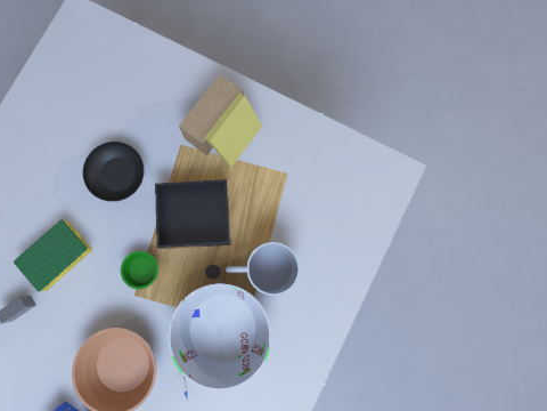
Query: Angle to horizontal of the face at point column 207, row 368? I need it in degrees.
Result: 72 deg
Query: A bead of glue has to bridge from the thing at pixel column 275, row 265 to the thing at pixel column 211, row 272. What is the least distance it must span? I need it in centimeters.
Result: 2 centimeters
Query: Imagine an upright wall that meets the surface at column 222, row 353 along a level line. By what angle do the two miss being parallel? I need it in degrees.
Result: 90 deg
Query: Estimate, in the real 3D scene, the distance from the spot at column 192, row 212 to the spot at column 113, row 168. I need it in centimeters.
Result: 17 centimeters
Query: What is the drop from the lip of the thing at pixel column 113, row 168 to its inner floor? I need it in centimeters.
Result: 3 centimeters
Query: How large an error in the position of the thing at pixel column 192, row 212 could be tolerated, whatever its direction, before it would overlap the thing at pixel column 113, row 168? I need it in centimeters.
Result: 3 centimeters
